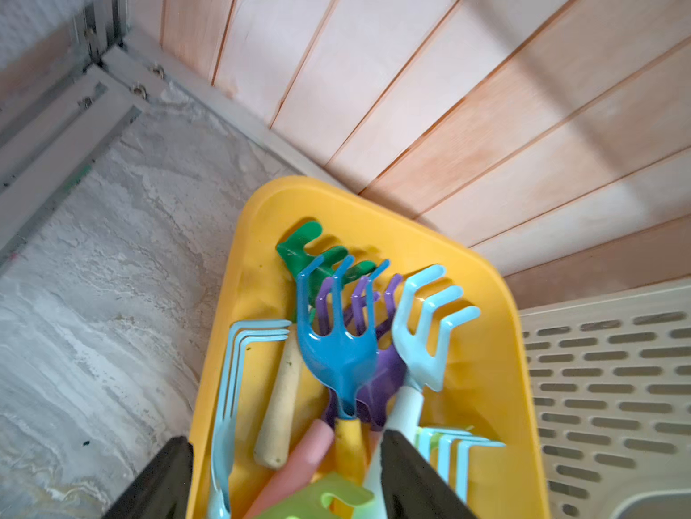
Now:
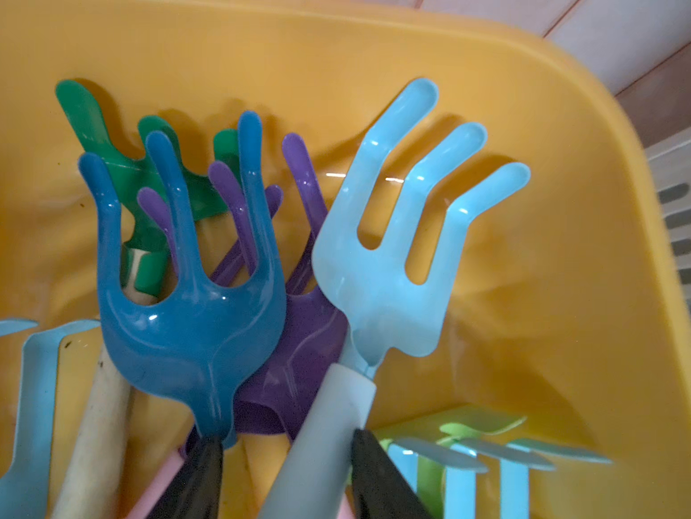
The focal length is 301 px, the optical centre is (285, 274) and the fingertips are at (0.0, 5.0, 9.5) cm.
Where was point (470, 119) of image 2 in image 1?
[456, 283]
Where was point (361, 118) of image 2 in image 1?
[406, 268]
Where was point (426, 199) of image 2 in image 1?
[433, 314]
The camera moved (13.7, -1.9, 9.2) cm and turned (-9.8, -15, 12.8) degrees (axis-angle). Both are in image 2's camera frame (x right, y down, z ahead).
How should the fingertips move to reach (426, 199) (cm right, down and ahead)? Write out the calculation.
In image 1: (433, 314)
Lens distortion: small
Without the rotation = (433, 314) rotated by (9.8, 15, -12.8) degrees = (549, 215)
Parallax in x = 549 - 426 = 123 px
Pixels from centre = 549 - 285 = 264 px
Depth = (focal length * move right - pixels from centre * move ahead) / parallax = (301 * 13.7 - 264 * 9.2) / 123 = (4123.7 - 2428.8) / 123 = 1694.9 / 123 = 13.8 cm
Right of the camera ≈ 6.4 cm
Down from the camera ≈ -3.2 cm
From the fingertips = (right, down, depth) - fingertips = (6.4, -3.2, 13.8) - (0.0, 5.0, 9.5) = (6.4, -8.2, 4.3) cm
Would the fingertips close on that exact spot? no
